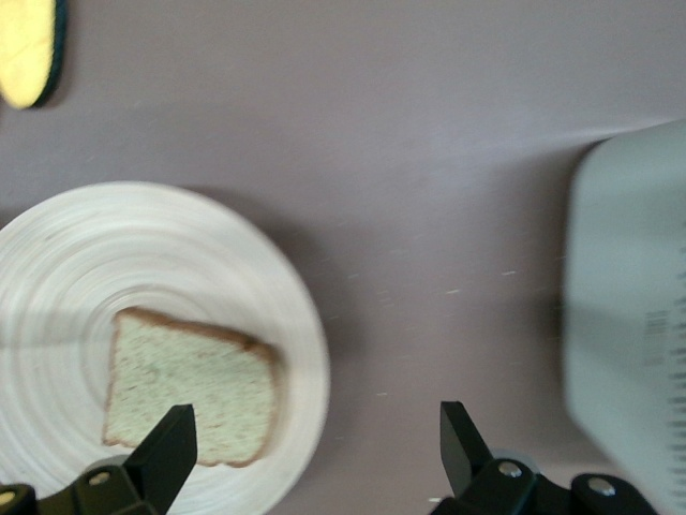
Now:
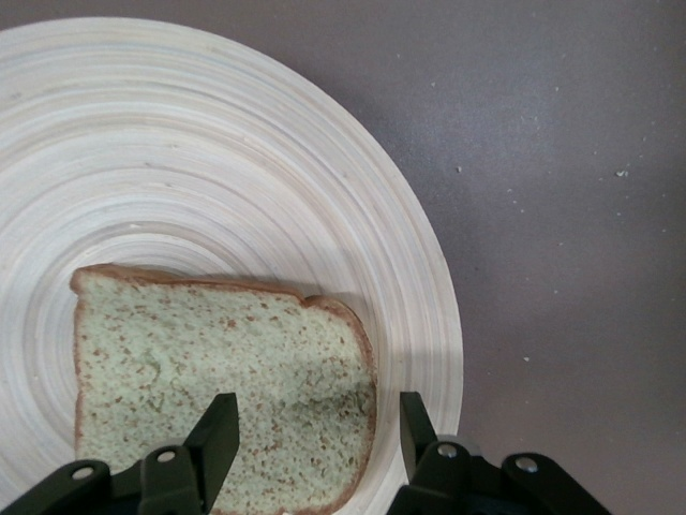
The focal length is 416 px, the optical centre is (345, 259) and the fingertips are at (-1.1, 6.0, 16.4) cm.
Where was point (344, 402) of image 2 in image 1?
[260, 406]
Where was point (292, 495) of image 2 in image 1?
[225, 453]
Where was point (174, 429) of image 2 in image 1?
[162, 409]
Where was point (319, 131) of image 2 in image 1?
[263, 257]
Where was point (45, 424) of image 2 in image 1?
[88, 394]
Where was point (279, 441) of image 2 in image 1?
[220, 423]
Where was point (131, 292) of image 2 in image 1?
[146, 329]
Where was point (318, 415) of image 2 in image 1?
[244, 411]
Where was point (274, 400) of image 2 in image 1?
[220, 400]
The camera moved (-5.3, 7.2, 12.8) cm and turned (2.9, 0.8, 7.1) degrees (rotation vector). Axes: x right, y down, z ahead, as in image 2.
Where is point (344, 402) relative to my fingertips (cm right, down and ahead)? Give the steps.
Same point in image 1: (260, 406)
Lens distortion: small
Without the rotation = (260, 406) rotated by (-2.9, -0.8, -7.1) degrees = (273, 441)
Disparity in x = 273 - 344 = -71 px
Pixels from centre = 273 - 345 = -72 px
Depth = (focal length * move right - pixels from centre * move ahead) / disparity = (416 * (-5.3) - (-72) * 12.8) / (-71) = (-2204.8 - (-921.6)) / (-71) = -1283.2 / (-71) = 18.1 cm
Right of the camera = (x - centre x) * depth / focal length = (344 - 345) * 18.1 / 416 = 0.0 cm
Down from the camera = (y - centre y) * depth / focal length = (402 - 259) * 18.1 / 416 = 6.2 cm
From the fingertips = (right, down, depth) - fingertips = (0.0, 6.2, 18.1) - (-1.1, 6.0, 16.4) = (1.1, 0.2, 1.7) cm
Is that point where the fingertips would close? no
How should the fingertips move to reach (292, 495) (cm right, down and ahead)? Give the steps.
Same point in image 1: (225, 453)
Lens distortion: small
Without the rotation = (225, 453) rotated by (-2.9, -0.8, -7.1) degrees = (242, 494)
Disparity in x = 242 - 292 = -50 px
Pixels from centre = 242 - 345 = -103 px
Depth = (focal length * move right - pixels from centre * move ahead) / disparity = (416 * (-5.3) - (-103) * 12.8) / (-50) = (-2204.8 - (-1318.4)) / (-50) = -886.4 / (-50) = 17.7 cm
Right of the camera = (x - centre x) * depth / focal length = (292 - 345) * 17.7 / 416 = -2.3 cm
Down from the camera = (y - centre y) * depth / focal length = (495 - 259) * 17.7 / 416 = 10.0 cm
From the fingertips = (right, down, depth) - fingertips = (-2.3, 10.0, 17.7) - (-1.1, 6.0, 16.4) = (-1.2, 4.0, 1.3) cm
Is that point where the fingertips would close? no
